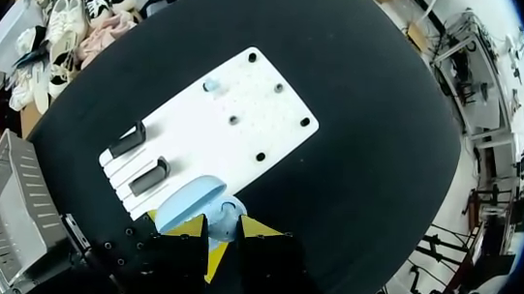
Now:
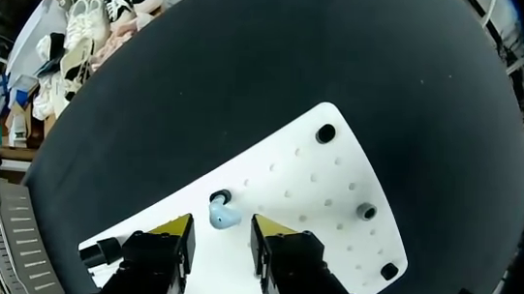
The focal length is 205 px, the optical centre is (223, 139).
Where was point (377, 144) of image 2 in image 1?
[280, 64]
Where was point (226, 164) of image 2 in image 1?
[207, 74]
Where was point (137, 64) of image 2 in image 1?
[149, 35]
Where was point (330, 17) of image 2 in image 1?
[256, 12]
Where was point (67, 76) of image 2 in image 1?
[55, 61]
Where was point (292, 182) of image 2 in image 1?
[240, 78]
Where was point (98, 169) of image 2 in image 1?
[122, 95]
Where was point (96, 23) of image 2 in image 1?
[77, 19]
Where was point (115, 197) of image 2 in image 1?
[137, 108]
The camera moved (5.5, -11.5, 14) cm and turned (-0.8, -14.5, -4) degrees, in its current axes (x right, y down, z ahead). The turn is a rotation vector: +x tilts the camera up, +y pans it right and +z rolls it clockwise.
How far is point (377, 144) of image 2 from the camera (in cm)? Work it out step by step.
Match in image 1: (280, 64)
Lens distortion: too large to triangulate
Depth ≈ 11.8 cm
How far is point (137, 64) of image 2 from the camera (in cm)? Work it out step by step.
Match in image 1: (149, 35)
Lens distortion: too large to triangulate
Depth ≈ 18.9 cm
